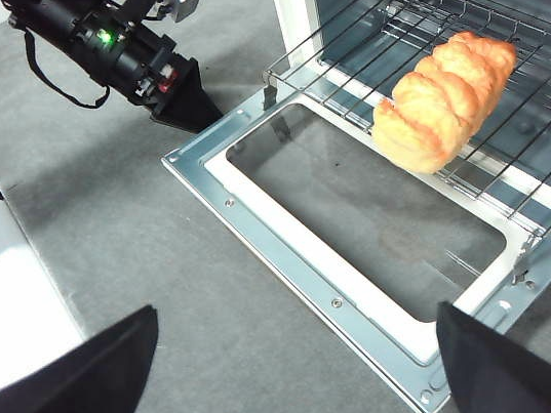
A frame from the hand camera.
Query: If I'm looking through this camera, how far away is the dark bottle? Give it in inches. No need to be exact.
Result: Not visible.
